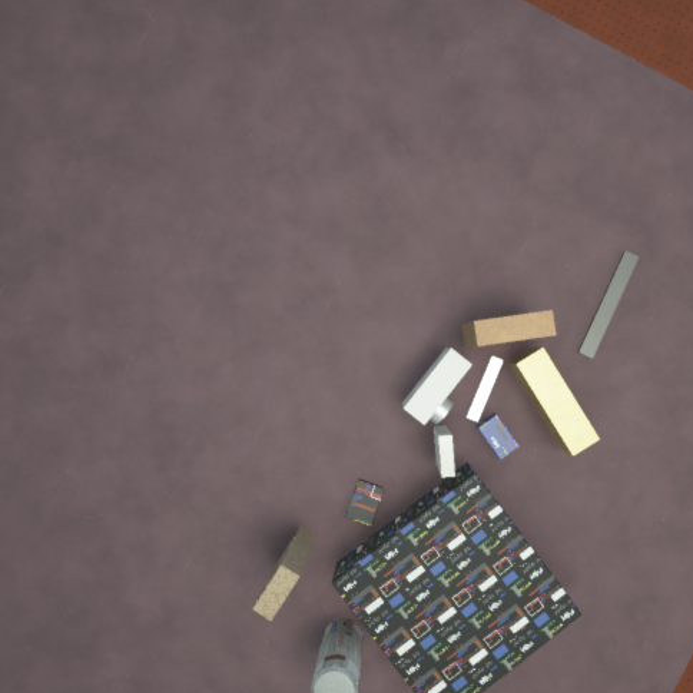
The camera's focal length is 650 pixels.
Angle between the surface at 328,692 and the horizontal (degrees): 0
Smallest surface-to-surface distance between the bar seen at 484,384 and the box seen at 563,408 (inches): 0.3
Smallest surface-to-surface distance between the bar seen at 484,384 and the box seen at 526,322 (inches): 0.7
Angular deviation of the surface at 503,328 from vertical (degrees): 90
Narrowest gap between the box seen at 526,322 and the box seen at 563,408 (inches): 0.5
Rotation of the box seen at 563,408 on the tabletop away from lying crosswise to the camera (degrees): 59
